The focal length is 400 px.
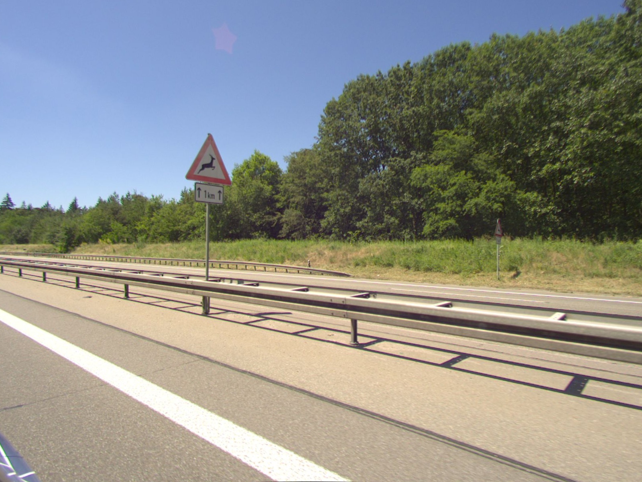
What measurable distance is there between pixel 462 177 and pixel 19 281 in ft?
100

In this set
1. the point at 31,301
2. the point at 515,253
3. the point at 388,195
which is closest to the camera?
the point at 31,301

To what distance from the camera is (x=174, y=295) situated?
1188 cm

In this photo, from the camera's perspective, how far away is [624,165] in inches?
1128

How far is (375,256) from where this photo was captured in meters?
30.3

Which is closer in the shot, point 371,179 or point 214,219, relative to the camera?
point 371,179

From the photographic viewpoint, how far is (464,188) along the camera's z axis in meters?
33.2

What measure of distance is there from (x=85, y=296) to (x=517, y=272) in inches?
860

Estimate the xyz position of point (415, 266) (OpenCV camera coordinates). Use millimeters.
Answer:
(6444, 1736, 27689)

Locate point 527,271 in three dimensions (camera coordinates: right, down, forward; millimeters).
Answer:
(11755, 1686, 23173)

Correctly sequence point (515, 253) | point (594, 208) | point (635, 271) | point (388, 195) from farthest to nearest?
point (388, 195), point (594, 208), point (515, 253), point (635, 271)

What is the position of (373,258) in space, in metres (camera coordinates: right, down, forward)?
(3.94, 1.26, 30.39)

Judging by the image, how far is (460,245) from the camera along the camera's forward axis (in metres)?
28.6

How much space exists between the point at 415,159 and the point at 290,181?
76.5ft

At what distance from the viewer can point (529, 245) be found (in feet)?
84.1

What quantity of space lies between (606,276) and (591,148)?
1230cm

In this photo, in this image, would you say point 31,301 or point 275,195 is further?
point 275,195

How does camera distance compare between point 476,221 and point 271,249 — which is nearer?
point 476,221

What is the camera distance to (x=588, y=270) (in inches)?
841

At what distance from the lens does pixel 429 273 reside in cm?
2654

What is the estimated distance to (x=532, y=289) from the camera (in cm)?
2061

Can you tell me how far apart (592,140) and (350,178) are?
24050 millimetres

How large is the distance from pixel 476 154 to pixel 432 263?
12.2 meters
